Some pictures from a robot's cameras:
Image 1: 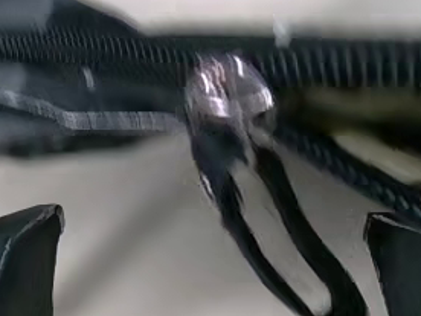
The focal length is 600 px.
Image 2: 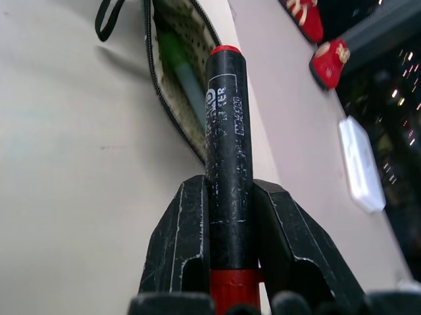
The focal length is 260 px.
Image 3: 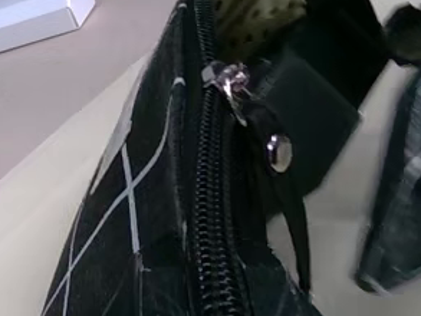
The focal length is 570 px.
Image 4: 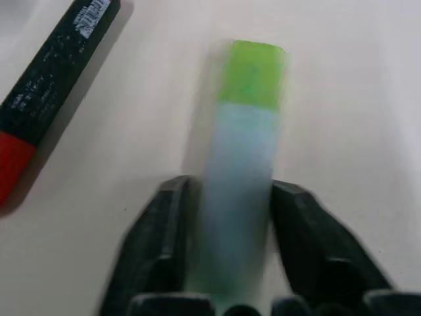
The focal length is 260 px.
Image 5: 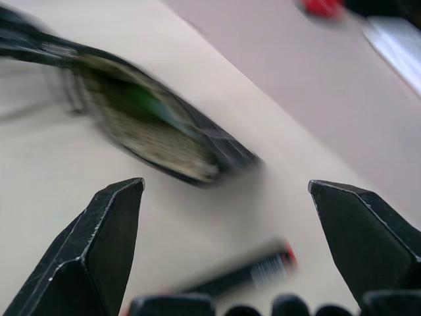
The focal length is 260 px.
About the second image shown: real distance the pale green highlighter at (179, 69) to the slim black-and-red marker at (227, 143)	135 mm
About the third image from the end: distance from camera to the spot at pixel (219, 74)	109 mm
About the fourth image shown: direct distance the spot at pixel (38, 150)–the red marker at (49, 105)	19 mm
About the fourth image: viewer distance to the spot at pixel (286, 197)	81 mm
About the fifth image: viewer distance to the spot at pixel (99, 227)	64 mm
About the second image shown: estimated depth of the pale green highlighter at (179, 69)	210 mm
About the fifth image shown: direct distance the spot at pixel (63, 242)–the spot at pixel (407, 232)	83 mm
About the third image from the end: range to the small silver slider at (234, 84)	107 mm
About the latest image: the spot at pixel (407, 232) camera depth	63 mm
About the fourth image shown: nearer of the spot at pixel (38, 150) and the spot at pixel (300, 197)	The spot at pixel (300, 197)
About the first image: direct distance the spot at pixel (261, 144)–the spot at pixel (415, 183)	23 mm
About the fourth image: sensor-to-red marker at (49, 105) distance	99 mm
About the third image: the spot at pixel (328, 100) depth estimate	132 mm
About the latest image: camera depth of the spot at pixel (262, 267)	187 mm
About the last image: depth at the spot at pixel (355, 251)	74 mm
